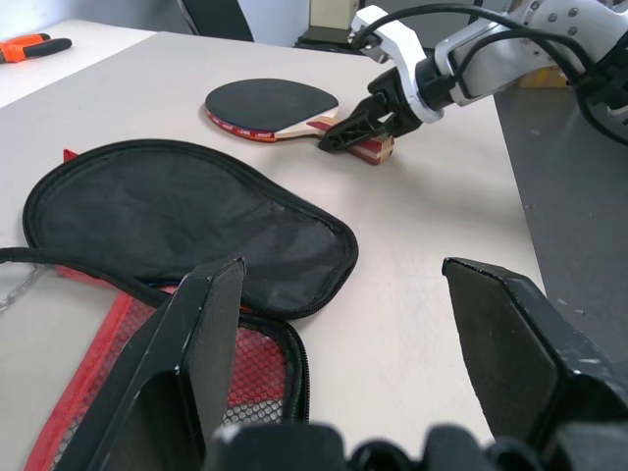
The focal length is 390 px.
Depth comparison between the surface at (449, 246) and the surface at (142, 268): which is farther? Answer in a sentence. The more distant is the surface at (449, 246).
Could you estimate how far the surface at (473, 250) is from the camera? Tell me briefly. Roughly 31.2 cm from the viewpoint.
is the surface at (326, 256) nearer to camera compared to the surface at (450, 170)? Yes
